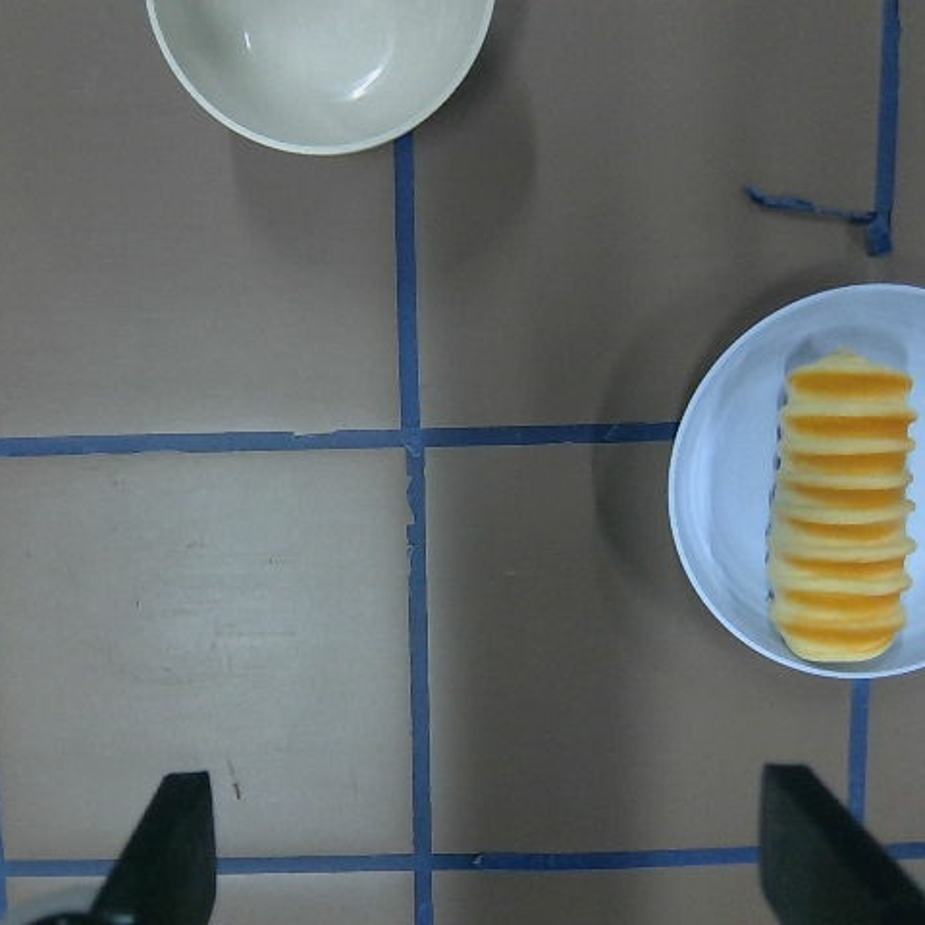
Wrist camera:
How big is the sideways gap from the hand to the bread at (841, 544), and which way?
right: 19.2 cm
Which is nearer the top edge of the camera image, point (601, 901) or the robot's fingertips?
the robot's fingertips
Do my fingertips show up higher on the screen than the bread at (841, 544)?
no
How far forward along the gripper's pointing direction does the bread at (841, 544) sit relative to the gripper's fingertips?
27.2 cm
